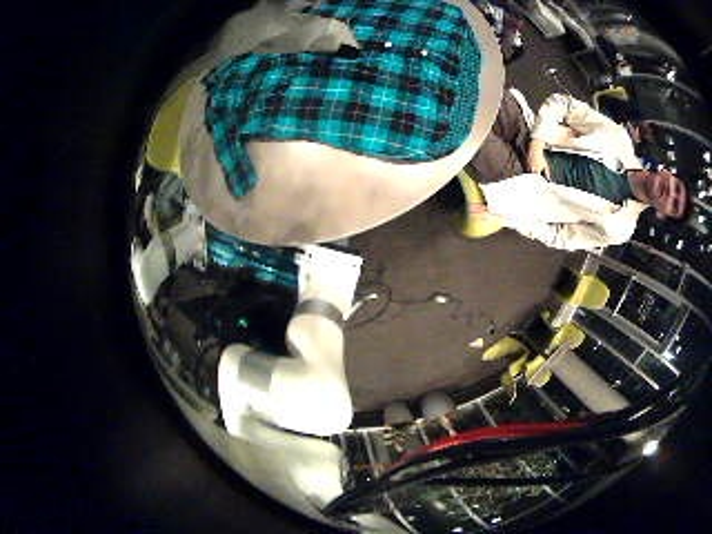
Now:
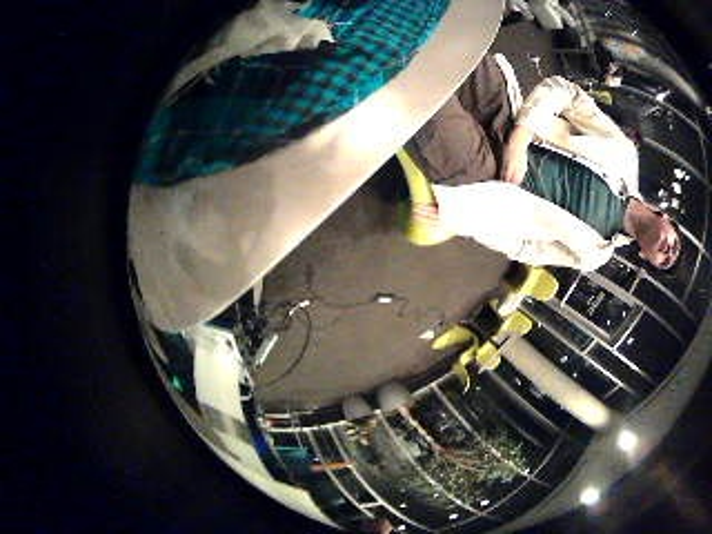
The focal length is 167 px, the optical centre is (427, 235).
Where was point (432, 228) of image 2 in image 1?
[483, 221]
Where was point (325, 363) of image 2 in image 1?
[379, 361]
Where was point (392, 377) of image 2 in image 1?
[440, 386]
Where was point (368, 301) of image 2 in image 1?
[426, 299]
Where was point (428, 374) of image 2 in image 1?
[475, 389]
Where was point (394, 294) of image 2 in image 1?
[450, 295]
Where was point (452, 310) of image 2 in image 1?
[504, 317]
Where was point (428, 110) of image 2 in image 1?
[476, 143]
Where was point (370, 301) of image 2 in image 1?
[428, 300]
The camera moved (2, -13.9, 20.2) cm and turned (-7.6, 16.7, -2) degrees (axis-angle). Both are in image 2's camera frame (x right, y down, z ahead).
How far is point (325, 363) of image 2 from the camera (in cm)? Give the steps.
In image 1: (379, 361)
Lens distortion: too large to triangulate
Estimated depth: about 118.0 cm
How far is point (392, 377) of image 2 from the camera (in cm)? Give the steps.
In image 1: (440, 386)
Lens distortion: too large to triangulate
Estimated depth: about 203.4 cm
